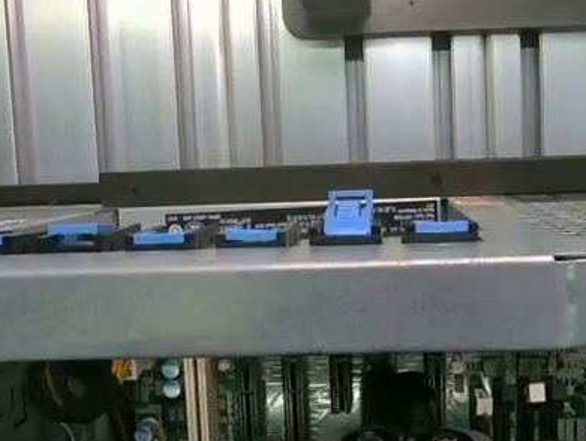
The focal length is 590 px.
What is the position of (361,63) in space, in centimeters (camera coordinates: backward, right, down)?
(-26.4, 3.1, -7.1)

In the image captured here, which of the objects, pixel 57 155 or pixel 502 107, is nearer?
pixel 502 107

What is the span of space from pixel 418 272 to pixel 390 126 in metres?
0.17

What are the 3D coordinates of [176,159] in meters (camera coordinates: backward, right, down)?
(-0.279, -0.053, -0.028)

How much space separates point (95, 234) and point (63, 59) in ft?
0.59

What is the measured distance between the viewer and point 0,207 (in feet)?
0.96

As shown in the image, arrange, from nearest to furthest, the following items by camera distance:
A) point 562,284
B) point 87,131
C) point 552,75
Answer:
point 562,284
point 552,75
point 87,131

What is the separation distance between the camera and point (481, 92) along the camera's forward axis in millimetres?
256

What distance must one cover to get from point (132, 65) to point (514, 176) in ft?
0.59

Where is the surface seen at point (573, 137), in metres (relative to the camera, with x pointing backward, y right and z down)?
(-0.251, 0.126, -0.037)

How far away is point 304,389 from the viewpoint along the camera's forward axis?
0.26 m

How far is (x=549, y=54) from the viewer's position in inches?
9.83

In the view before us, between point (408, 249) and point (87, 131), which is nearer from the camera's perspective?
point (408, 249)

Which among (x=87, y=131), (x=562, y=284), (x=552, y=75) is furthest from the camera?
(x=87, y=131)

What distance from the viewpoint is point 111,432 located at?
0.27 metres

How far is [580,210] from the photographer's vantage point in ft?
0.57

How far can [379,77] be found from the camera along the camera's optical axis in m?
0.26

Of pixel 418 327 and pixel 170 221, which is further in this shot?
pixel 170 221

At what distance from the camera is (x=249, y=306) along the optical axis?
107 millimetres

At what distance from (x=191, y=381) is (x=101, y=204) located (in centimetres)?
9.1

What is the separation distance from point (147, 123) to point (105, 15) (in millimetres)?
53

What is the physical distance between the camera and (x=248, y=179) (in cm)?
26.1

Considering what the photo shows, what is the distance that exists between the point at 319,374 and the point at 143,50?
166mm
